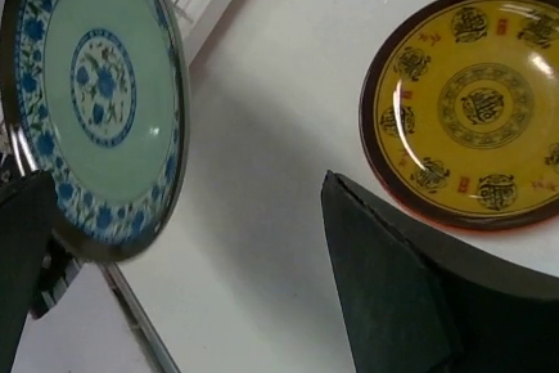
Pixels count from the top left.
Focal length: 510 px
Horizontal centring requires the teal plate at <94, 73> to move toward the right.
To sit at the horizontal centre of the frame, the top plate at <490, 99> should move left.
